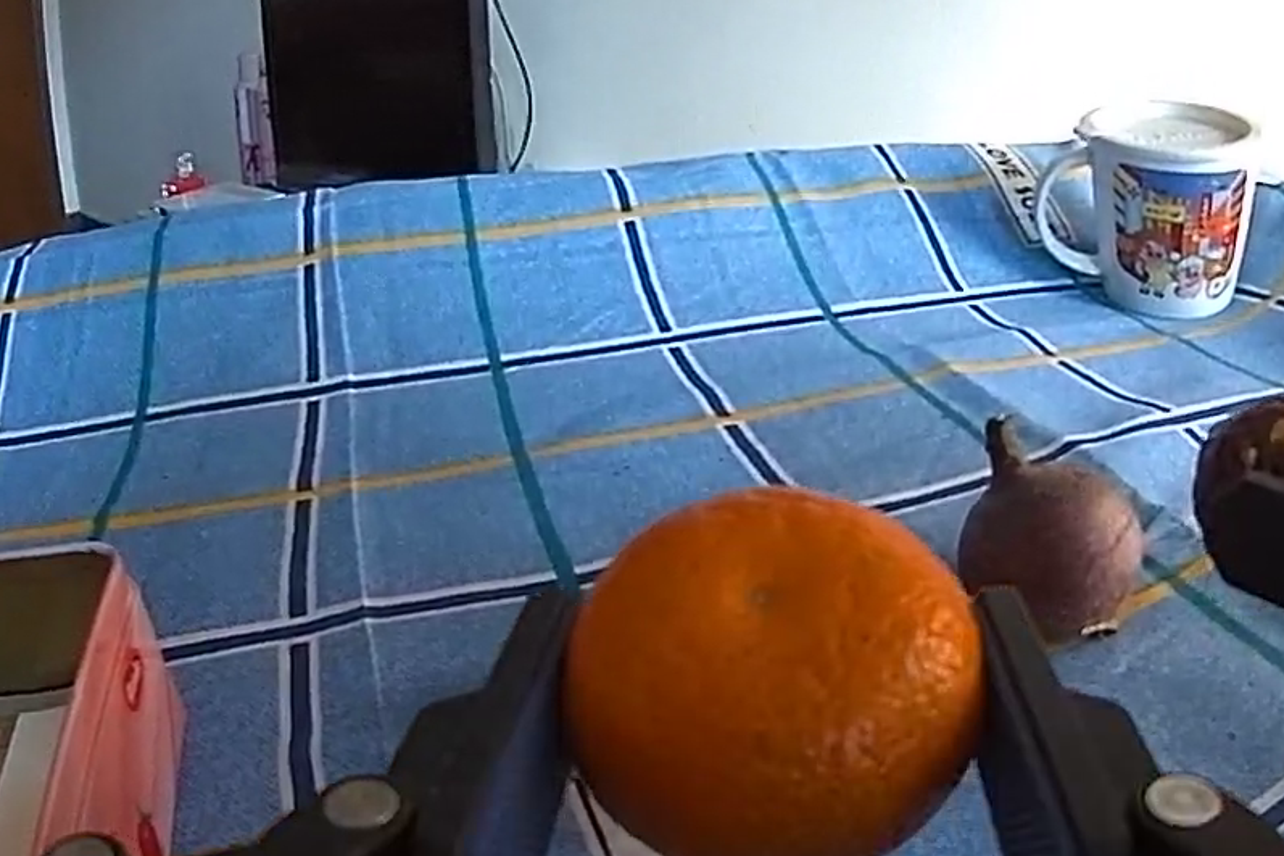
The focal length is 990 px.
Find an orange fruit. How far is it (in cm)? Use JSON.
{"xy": [777, 684], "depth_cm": 9.2}
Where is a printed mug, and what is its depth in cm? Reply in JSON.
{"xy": [1170, 166], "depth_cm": 43.8}
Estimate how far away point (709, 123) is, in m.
1.538
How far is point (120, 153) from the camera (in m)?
3.087
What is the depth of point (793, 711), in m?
0.091
